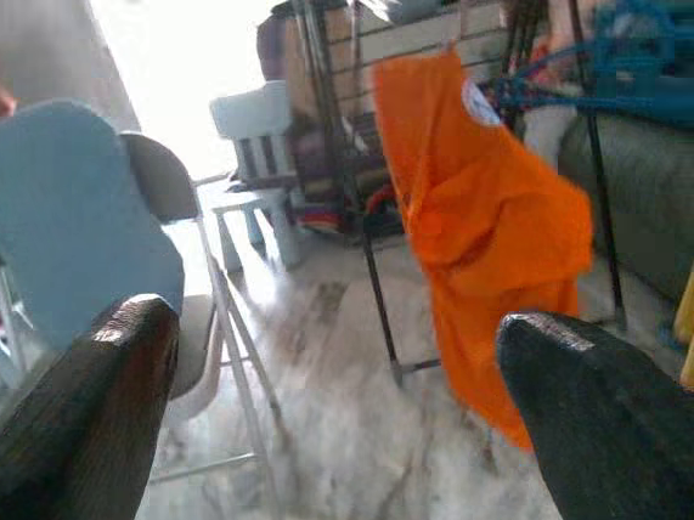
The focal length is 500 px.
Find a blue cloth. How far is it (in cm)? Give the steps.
Position in the image: (108, 236)
Endpoints: (4, 260), (138, 192)
Size in pixels = sqrt((138 - 4)^2 + (260 - 192)^2) = 150 px
True size: about 26.3 cm
Distance = focal length * true size / size in pixels = 500 * 26.3 / 150 = 87.7 cm
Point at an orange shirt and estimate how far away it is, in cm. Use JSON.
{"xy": [497, 227], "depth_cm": 57.2}
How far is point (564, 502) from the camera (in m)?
0.083
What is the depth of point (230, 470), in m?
1.118
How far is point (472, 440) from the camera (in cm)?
105.2
